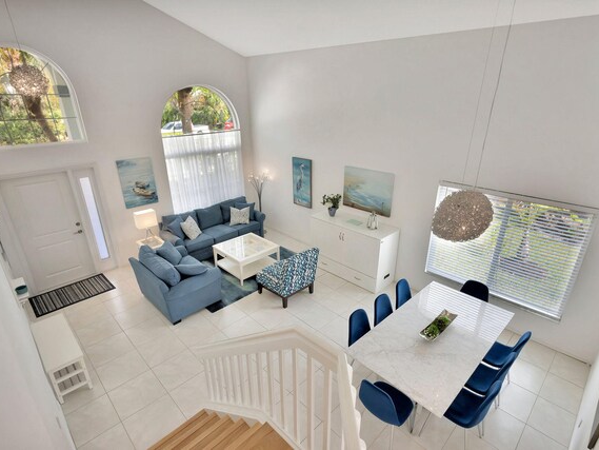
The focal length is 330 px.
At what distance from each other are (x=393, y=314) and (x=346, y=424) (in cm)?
281

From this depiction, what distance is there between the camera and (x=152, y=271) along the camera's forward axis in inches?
198

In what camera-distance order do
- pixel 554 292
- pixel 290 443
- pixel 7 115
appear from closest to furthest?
pixel 290 443, pixel 554 292, pixel 7 115

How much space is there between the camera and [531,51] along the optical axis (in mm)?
3815

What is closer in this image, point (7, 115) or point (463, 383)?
point (463, 383)

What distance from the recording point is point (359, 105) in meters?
5.70

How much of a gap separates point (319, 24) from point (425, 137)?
2385 mm

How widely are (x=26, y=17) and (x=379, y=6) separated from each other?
5.21m

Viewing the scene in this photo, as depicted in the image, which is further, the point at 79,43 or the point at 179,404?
the point at 79,43

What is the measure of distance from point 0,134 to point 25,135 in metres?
0.31

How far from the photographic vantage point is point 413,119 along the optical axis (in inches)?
200

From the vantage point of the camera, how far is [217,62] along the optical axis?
23.3 feet

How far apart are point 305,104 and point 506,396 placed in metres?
5.69

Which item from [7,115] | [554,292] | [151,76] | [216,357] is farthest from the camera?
[151,76]

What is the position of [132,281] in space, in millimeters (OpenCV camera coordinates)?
(-3231, 1096, 6297)

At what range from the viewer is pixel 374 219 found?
5757 millimetres

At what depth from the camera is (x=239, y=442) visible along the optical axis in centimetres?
220

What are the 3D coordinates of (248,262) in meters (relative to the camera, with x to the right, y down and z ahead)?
(-0.96, 0.72, 6.20)

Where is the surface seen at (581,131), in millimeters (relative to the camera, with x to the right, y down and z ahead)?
(3175, -1055, 3718)

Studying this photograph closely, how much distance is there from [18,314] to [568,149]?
20.0 feet

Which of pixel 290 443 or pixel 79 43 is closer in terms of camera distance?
pixel 290 443

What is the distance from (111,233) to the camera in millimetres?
6492

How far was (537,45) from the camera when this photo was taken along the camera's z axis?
3765mm
